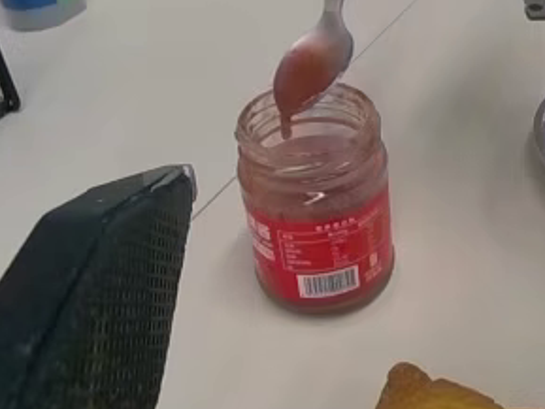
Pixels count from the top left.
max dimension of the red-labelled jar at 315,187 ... 7.8 centimetres.
